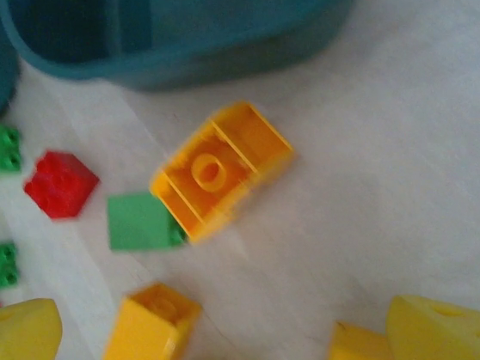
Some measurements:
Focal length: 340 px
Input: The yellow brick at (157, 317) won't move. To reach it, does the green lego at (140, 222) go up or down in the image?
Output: down
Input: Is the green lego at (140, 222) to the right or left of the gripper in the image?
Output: left
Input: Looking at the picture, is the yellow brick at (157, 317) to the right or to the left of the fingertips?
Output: left
